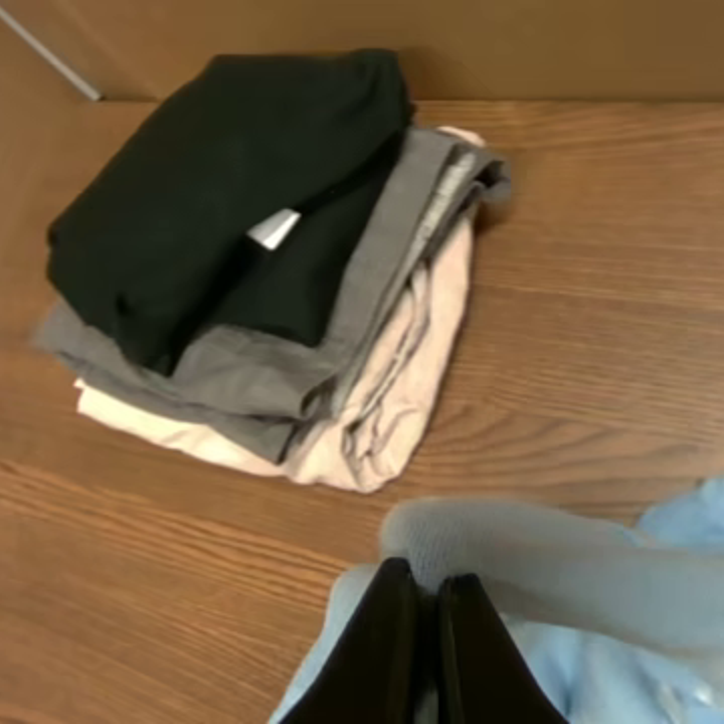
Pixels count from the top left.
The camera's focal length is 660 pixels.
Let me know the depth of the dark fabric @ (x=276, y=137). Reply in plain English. I'd say 38.9 cm.
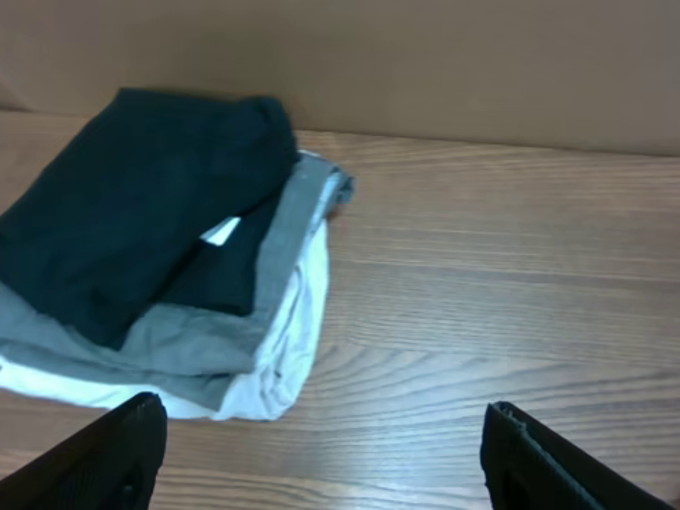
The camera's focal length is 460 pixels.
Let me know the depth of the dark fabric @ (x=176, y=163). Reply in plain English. I'd say 35.6 cm.
